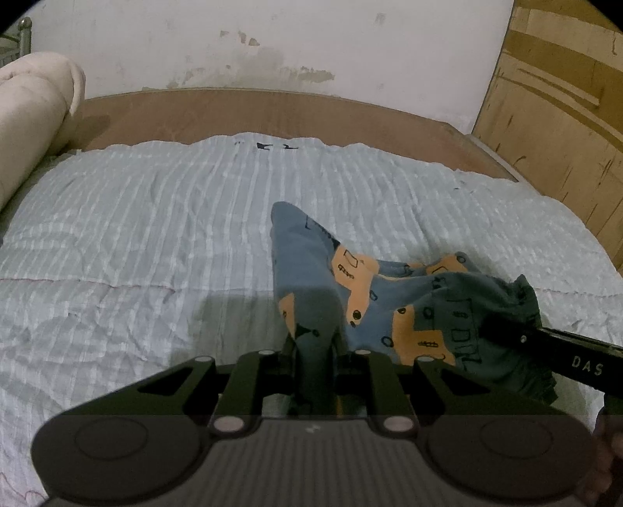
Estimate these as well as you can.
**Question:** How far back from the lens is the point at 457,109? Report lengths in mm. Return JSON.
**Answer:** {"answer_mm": 1054}

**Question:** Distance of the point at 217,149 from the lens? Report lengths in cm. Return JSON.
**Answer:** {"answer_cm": 38.6}

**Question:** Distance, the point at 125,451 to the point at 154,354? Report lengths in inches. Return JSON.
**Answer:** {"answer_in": 5.9}

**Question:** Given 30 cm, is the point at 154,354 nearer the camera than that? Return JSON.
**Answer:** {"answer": true}

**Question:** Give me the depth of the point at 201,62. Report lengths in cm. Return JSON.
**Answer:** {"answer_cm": 84.5}

